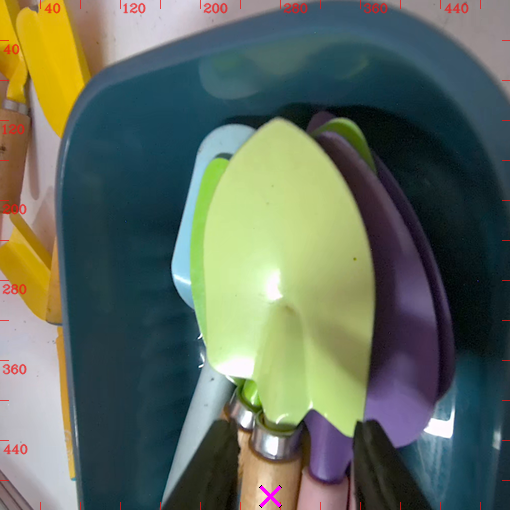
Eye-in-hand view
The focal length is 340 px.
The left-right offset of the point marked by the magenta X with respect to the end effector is 1.2 cm to the left.
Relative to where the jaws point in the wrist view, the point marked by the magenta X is 3.6 cm down.
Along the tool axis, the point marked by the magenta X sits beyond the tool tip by 0.6 cm.
